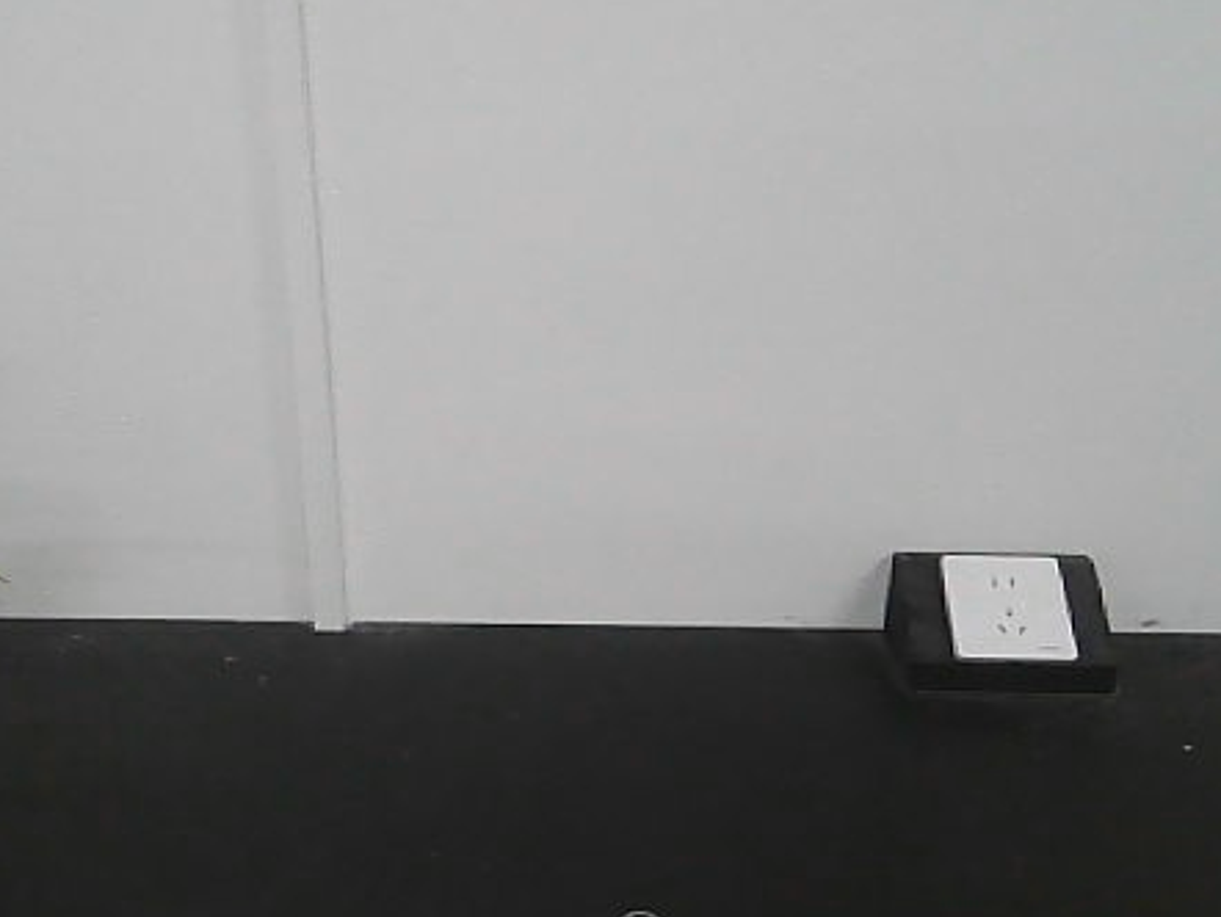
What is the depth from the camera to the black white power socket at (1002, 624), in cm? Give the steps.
Edges: (1002, 553), (1002, 694)
True span ≈ 10.8 cm
Apparent span = 694 - 553 = 141 px
Focal length ≈ 1360 px
Distance from the camera = focal length × true span / apparent span = 1360 × 10.8 / 141 = 104.2 cm
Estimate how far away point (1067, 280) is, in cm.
95.5
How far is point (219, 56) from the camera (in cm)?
90.3
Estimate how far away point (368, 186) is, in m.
0.934
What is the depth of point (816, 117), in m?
0.908
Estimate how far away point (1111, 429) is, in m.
1.000
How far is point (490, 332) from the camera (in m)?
0.980
